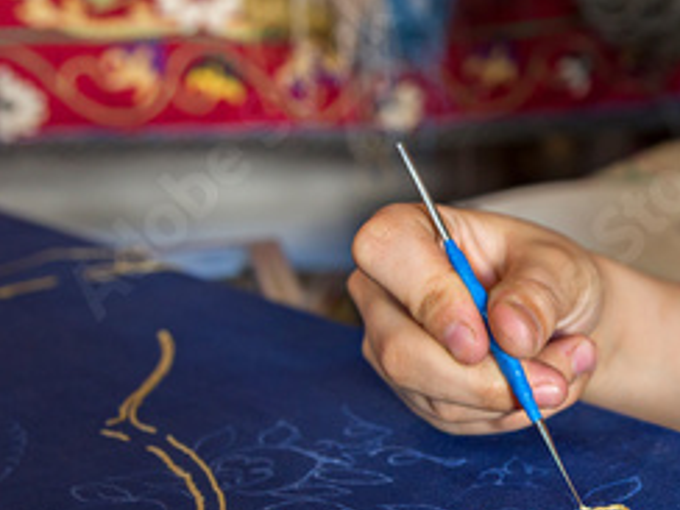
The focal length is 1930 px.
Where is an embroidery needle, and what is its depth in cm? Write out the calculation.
Position in the image: (483, 307)
Edge pixels: (399, 143), (581, 508)
Size in pixels = sqrt((581 - 399)**2 + (508 - 143)**2) = 408 px
Real size ~ 14.3 cm
Depth = focal length * real size / size in pixels = 1930 * 14.3 / 408 = 67.6 cm
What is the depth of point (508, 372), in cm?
67.7
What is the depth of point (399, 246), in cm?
70.2
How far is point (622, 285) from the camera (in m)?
0.81
